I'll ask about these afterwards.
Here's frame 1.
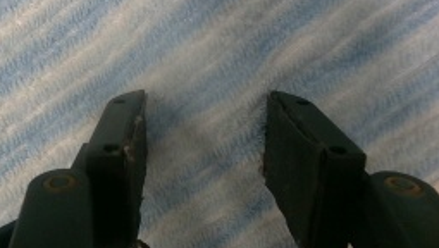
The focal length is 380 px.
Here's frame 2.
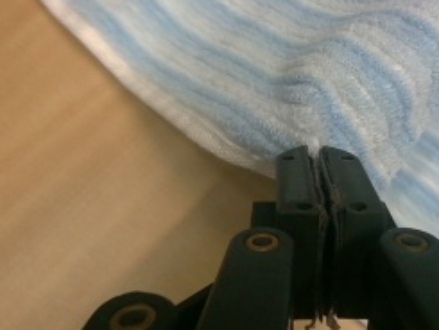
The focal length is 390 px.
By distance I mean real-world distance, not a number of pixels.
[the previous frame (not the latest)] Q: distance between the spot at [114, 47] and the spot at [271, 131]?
4.7 centimetres
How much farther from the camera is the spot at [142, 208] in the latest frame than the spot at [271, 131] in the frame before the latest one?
5.7 centimetres
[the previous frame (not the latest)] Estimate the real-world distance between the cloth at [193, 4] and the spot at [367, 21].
4.5 centimetres
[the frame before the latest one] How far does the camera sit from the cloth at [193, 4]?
9.7 centimetres
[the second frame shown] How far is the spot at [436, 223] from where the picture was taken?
13.7 centimetres
